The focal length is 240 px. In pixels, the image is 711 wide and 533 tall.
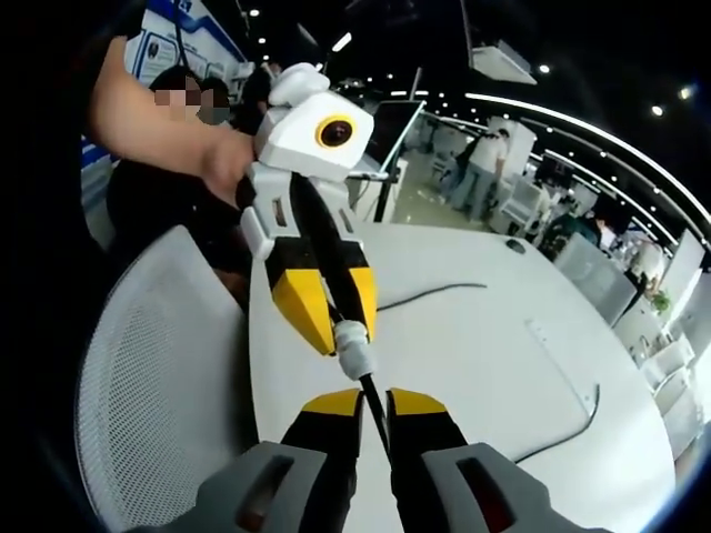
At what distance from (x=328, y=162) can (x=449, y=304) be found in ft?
1.294

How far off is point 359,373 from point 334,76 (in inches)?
211.71

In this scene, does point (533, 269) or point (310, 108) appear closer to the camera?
point (310, 108)

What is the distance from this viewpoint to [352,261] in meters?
0.152

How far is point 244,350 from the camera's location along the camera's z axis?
307 mm

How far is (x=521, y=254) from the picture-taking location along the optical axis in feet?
2.688

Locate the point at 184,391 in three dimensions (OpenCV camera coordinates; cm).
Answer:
(-19.8, 12.7, 17.6)

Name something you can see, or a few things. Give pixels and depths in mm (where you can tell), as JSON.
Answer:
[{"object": "gland", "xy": [352, 344], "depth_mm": 119}, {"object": "cable", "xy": [373, 402]}]

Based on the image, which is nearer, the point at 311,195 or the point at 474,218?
the point at 311,195

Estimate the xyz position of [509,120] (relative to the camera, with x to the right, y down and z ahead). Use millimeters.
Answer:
(3185, -3453, 3644)

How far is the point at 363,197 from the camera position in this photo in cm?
202.0

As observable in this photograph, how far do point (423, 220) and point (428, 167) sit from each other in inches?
87.64

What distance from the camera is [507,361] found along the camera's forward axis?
36.4 cm

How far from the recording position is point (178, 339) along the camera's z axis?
20.1 centimetres

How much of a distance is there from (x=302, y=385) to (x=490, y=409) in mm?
279

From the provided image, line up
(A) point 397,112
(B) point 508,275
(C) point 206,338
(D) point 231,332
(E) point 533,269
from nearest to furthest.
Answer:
(C) point 206,338
(D) point 231,332
(A) point 397,112
(B) point 508,275
(E) point 533,269

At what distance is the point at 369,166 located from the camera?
628 mm

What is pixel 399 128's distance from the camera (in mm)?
543
